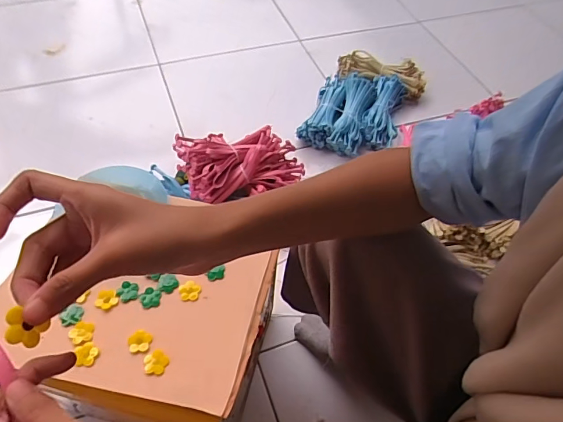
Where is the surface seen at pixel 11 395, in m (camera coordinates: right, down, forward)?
(-0.141, 0.096, 0.221)

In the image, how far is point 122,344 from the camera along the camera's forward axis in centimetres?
44.2

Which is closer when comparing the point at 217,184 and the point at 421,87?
the point at 217,184

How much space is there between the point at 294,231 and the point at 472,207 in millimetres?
139

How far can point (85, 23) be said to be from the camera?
119.7 centimetres

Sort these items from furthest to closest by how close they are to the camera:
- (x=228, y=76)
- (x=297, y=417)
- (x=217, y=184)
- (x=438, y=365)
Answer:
(x=228, y=76), (x=217, y=184), (x=297, y=417), (x=438, y=365)

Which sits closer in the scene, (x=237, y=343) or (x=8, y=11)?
(x=237, y=343)

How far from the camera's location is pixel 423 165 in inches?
12.99

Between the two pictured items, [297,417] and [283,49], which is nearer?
[297,417]

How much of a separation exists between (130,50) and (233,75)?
38.8 centimetres

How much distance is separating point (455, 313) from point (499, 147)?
19.1 cm

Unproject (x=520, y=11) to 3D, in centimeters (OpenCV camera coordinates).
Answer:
(73.0, -61.1, 129.9)

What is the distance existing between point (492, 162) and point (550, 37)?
140.8cm

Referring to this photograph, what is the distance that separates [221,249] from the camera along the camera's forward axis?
0.264 metres

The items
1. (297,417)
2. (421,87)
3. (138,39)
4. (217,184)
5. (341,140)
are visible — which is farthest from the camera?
(138,39)

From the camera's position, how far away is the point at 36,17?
46.24 inches

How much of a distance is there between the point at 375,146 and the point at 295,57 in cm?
37.9

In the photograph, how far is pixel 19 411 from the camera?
0.215 m

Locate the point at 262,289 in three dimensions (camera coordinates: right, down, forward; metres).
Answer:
(-0.021, 0.088, 0.474)

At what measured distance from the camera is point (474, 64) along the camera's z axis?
4.539 ft

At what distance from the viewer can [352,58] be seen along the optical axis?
3.382ft

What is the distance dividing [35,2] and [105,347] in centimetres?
113.2

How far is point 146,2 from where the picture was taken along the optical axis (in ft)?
4.049
